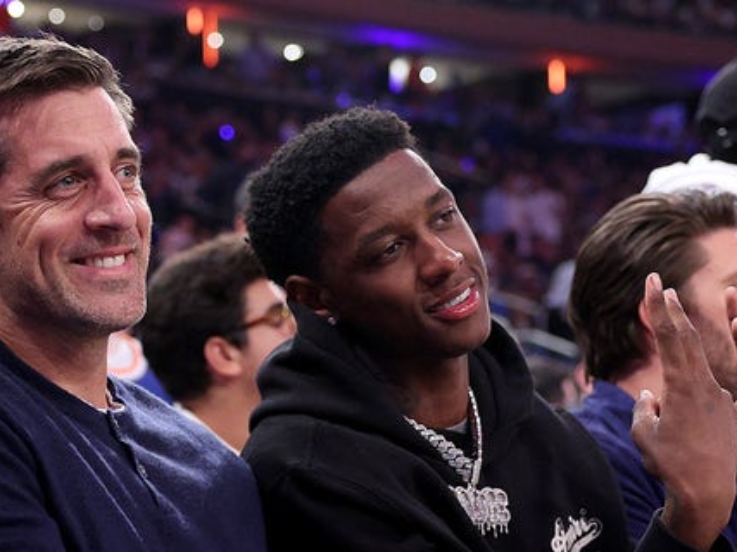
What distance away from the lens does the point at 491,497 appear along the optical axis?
187 centimetres

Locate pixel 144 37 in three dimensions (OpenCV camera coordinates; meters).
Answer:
(-2.38, -2.54, 15.26)

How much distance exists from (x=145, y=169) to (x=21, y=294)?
10800 millimetres

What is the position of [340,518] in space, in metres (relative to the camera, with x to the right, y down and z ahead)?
(-0.03, 0.30, 1.76)

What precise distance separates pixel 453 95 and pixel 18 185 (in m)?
15.9

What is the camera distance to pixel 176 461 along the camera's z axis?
6.05 feet

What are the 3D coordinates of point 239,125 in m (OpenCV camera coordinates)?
(-1.30, -1.51, 14.36)

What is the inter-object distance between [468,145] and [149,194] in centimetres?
553

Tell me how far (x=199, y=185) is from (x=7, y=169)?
32.8 feet

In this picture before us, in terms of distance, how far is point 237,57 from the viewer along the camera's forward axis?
1637cm

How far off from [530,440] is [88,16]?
1600 cm

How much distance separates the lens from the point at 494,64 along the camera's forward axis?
1956cm

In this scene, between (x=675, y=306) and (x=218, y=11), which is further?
(x=218, y=11)

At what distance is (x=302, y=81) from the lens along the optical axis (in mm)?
15830

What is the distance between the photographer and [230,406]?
9.68 feet

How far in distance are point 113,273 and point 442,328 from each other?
1.40 feet

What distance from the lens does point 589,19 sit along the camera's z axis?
18106 millimetres

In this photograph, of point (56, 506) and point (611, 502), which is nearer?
point (56, 506)

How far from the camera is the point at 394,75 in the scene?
718 inches

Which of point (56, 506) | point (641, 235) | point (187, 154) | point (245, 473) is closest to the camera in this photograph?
point (56, 506)

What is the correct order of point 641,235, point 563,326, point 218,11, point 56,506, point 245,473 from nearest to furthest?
1. point 56,506
2. point 245,473
3. point 641,235
4. point 563,326
5. point 218,11

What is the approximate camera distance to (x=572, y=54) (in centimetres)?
1835

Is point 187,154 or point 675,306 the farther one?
point 187,154
